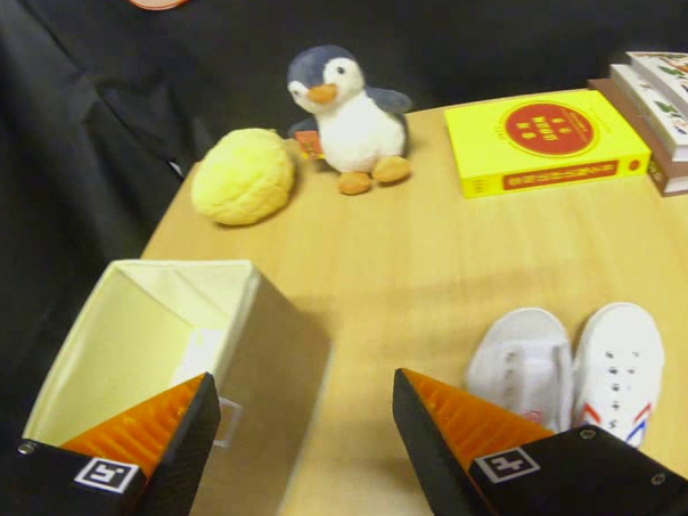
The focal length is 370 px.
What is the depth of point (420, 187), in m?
0.465
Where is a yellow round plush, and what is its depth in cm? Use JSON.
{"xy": [247, 170], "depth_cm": 49.1}
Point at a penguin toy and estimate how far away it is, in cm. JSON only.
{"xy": [359, 122], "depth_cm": 45.3}
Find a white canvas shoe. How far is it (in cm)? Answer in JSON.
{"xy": [521, 373], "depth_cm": 24.2}
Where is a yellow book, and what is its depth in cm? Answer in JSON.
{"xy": [551, 139], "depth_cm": 37.6}
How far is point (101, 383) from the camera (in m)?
0.306
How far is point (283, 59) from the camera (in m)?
0.682
